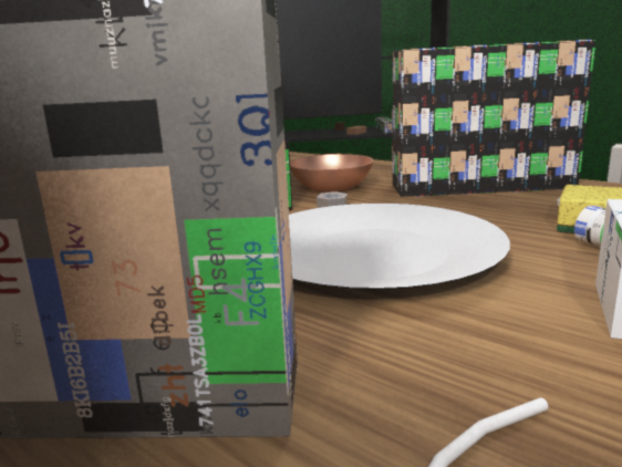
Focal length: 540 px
Question: How far back from the lens is the box @ <489, 117>? A rough figure will do. Don't use digits.
Answer: six hundred thirty-six millimetres

Question: For this image, is the bowl @ <331, 177> less than 400 millimetres away from the camera?
Answer: no

Question: What's the distance to the plate @ <391, 245> from the camera position? A rough figure will do. Don't use digits.
Answer: four hundred eighty-six millimetres

Question: Report the depth value at the point at <491, 253>. A rough figure will do. Don't use digits.
Answer: four hundred twenty-two millimetres

Question: The point at <147, 62> vs the point at <621, 240>: is the first one farther from the camera?
Answer: no

Question: closest to cam between the point at <545, 121> and the point at <87, 382>?
Answer: the point at <87, 382>

Question: what is distance of the point at <176, 340> to the camera
A rough figure will do. Don't use digits.
Answer: two hundred thirty-five millimetres

Question: More than 1200 millimetres between the camera and the point at <383, 126>?
Answer: yes

